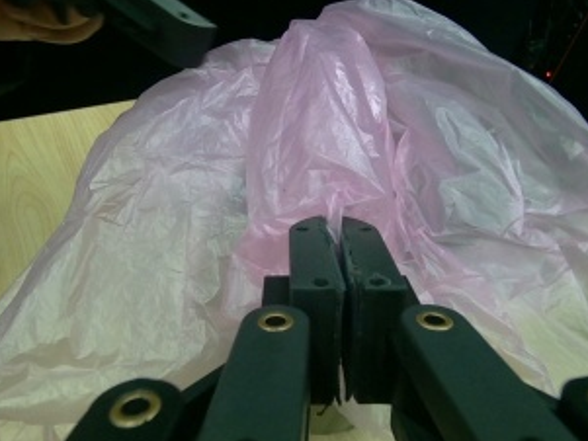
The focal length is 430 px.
The surface at (84, 10) sits deeper in the scene than the surface at (436, 397), by 0.11 m.
Ranking the surface at (84, 143) and the surface at (571, 80) by depth, the farther comes out as the surface at (571, 80).
The distance from the camera to the surface at (221, 399) is 0.06 m.
The camera is separated from the surface at (327, 192) by 0.14 m.
From the viewpoint of this photo, the surface at (61, 127) is 0.51 m away.
The distance from the surface at (84, 143) to the surface at (327, 192) is 0.45 m.
Between the surface at (436, 397) and the surface at (571, 80), the distance is 2.02 m.
